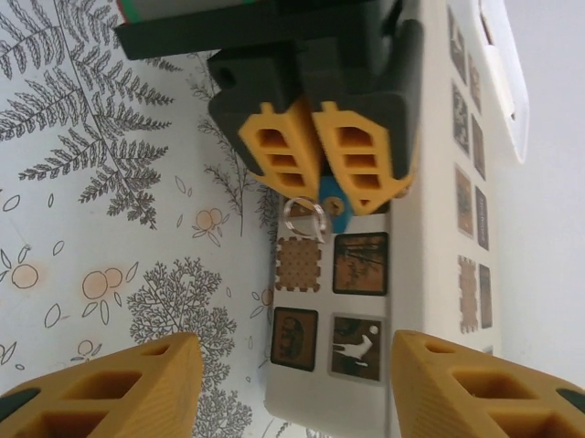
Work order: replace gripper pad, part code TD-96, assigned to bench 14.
The spot at pixel (565, 258) is how far from the camera?
50.6 cm from the camera.
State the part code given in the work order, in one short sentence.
The part code is TD-96.
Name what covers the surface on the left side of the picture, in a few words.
White plant-patterned covering
I need to know which of the spot at pixel (335, 206) and the spot at pixel (441, 391) is farther from the camera.
The spot at pixel (335, 206) lies farther out.
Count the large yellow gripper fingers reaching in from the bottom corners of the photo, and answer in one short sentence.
There are two large yellow gripper fingers at the bottom corners.
Tell me the distance between the camera and the spot at pixel (356, 116).
About 9.6 cm from the camera.
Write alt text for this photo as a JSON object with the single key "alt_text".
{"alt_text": "A yellow-fingered gripper above a pale box decorated with square pictures, resting on a plant-patterned surface."}
